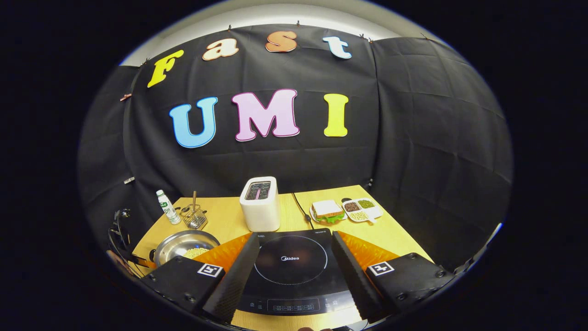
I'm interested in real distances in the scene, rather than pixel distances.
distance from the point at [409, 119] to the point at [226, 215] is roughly 1208 millimetres
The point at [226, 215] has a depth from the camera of 617 millimetres.
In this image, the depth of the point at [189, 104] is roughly 630 millimetres.
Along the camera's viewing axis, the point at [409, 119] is 670 millimetres out.
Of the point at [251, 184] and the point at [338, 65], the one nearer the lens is the point at [251, 184].
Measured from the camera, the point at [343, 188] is 816 millimetres away.
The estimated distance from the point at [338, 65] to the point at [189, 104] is 967 millimetres.
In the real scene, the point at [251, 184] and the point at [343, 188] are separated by 513 millimetres, point to point.
